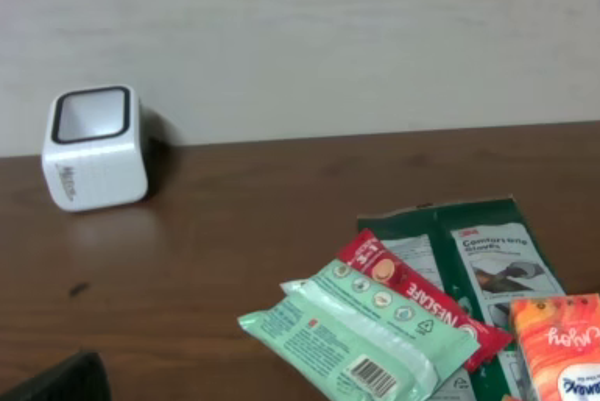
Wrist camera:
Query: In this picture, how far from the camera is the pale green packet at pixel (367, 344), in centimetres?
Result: I'd say 29 centimetres.
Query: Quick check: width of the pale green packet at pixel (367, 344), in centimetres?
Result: Around 8 centimetres, I'd say.
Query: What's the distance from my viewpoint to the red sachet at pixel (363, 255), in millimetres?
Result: Approximately 383 millimetres.
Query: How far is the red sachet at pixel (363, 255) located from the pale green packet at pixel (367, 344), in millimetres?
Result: roughly 99 millimetres
